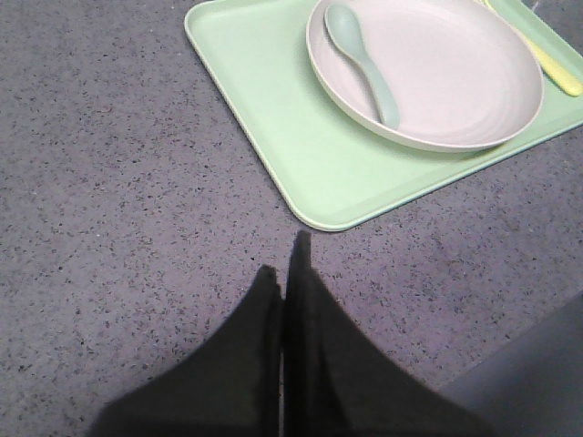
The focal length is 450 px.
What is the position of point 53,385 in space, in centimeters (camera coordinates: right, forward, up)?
(-13.6, 25.7, -10.7)

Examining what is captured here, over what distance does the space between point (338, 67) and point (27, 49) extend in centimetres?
27.4

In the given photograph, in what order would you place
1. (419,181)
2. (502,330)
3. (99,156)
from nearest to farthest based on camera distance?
(502,330), (99,156), (419,181)

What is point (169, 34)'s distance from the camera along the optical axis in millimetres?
423

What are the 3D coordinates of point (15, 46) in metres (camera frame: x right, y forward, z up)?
(-0.238, 0.386, 0.130)

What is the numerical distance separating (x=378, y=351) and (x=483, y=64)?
1.480ft

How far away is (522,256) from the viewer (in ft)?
1.147

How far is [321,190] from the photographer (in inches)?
13.84

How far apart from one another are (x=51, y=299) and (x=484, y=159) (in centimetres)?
34.8

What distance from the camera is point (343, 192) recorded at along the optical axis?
13.92 inches

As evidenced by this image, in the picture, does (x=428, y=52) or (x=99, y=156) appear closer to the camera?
(x=99, y=156)

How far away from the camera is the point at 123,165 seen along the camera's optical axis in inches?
13.36

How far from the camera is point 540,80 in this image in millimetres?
418

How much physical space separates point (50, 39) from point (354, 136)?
0.281 m

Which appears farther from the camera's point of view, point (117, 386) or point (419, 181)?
point (419, 181)

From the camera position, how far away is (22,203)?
0.312 m

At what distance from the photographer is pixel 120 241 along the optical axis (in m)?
0.308

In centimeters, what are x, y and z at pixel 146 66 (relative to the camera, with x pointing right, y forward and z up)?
(-12.9, 39.7, 11.7)

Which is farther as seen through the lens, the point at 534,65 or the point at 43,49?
the point at 534,65

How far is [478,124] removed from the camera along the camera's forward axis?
1.352 feet

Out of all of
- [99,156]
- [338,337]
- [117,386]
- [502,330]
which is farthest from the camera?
[99,156]

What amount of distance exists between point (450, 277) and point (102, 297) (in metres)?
0.242

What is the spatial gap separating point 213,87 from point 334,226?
16.9cm
